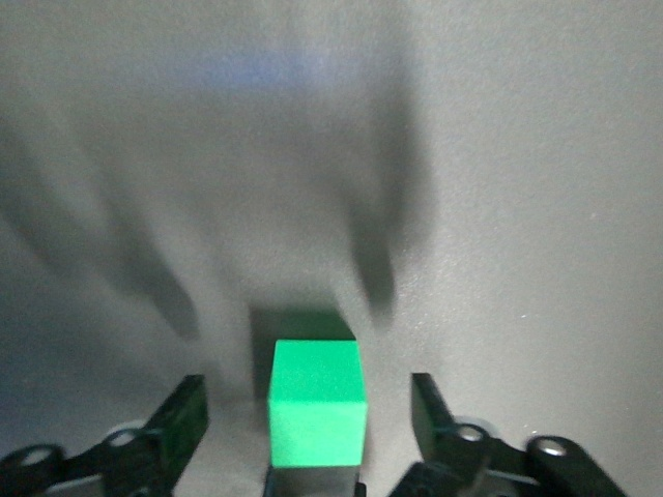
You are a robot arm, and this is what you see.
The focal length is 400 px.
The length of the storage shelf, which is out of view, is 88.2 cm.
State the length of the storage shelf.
The storage shelf is 88.2 cm long.
Where along the depth axis is the green cube seen at (317,403), counting from the camera? In cm, please. Number only.
13.1
depth of the spot at (571,176) relative to the spot at (144,457), how much more
In cm, please. Number only.
3.8
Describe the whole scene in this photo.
A bright green block sits between two black gripper fingers at the bottom of the view. The surface behind it is plain grey, with soft dark shadows across the left and middle and a faint bluish glow near the top.
Work out how far the spot at (112,155) is from the camera's viewpoint. In cm, please. Number only.
13.1
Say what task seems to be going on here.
The gripper seems to be lining up to grasp, or has just released, a block.
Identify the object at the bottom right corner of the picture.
It is a black gripper finger with shiny round fasteners.
